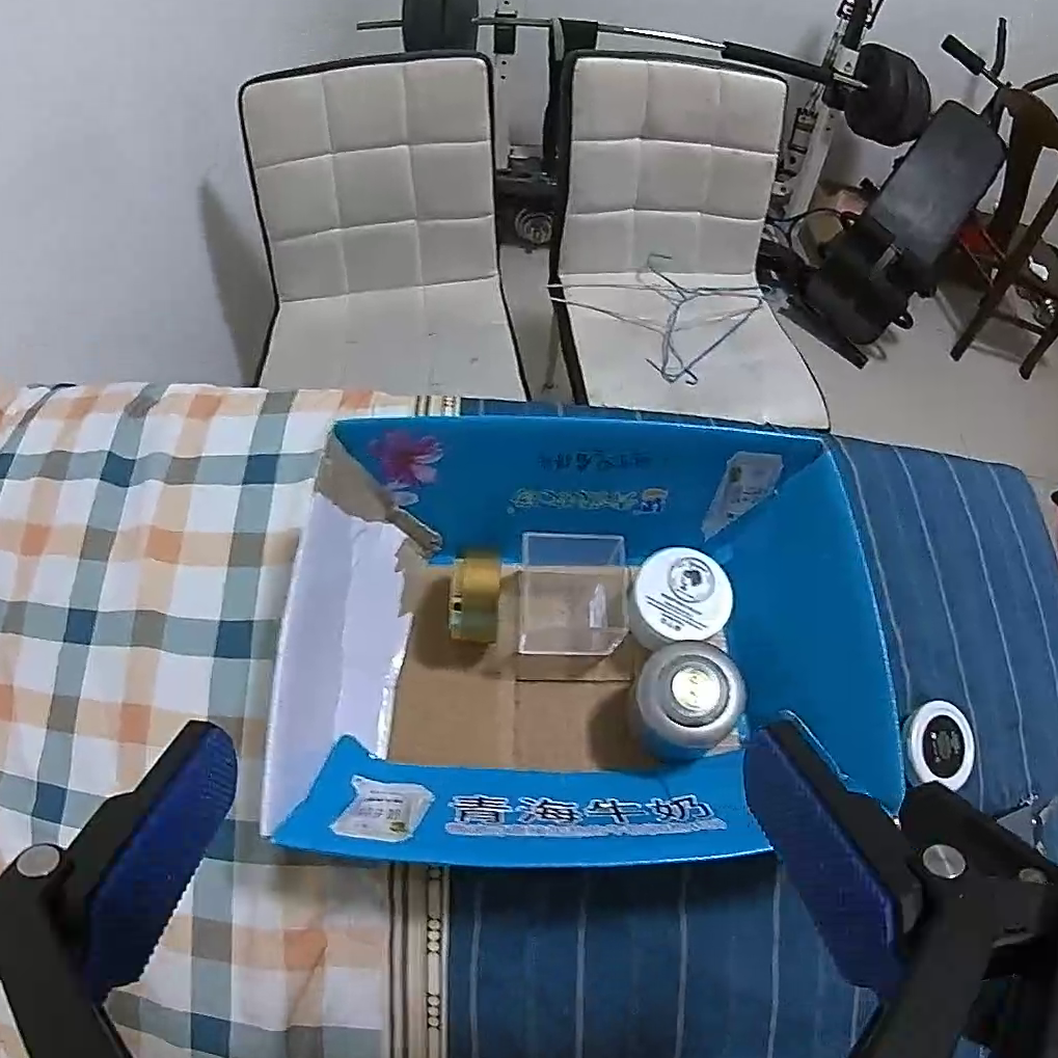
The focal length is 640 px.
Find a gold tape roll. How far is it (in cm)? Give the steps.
Location: (476, 597)
Endpoints: (469, 642), (479, 555)
Apparent span = √((479 - 469)² + (642 - 555)²) = 88 px
Actual span ≈ 5.5 cm
Depth = focal length · actual span / apparent span = 640 · 5.5 / 88 = 40.0 cm
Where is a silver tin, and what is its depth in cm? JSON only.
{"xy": [689, 702], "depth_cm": 35.3}
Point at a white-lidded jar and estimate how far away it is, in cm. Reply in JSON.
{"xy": [683, 597], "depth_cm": 40.1}
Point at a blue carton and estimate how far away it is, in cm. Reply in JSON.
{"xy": [783, 499], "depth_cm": 40.3}
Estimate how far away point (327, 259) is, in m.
1.00
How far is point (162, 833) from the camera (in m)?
0.08
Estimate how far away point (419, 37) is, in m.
1.23
